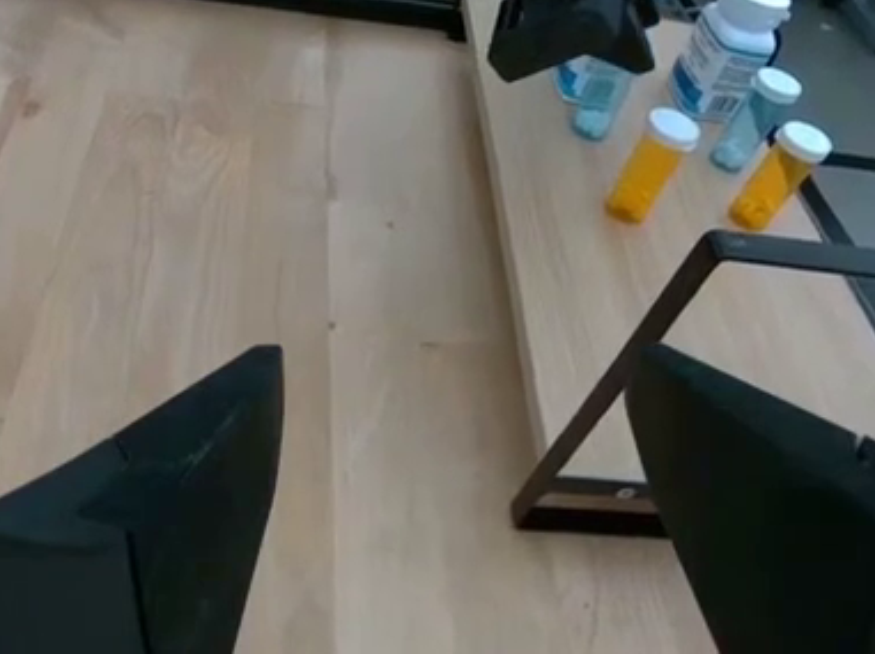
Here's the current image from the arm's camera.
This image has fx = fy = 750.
1. The white cap at pixel (804, 141) — how far ahead of the fingertips along the approach axis? Reply in plain English.
About 28.3 centimeters, forward only.
2. How far are the tips of the gripper jaws from the orange medicine bottle at pixel (671, 134)? Reply in plain English.
Estimated at 29.7 centimeters.
3. Lateral offset, tool tip to the white cap at pixel (804, 141)? Reply in plain English.
It comes to 20.8 centimeters right.
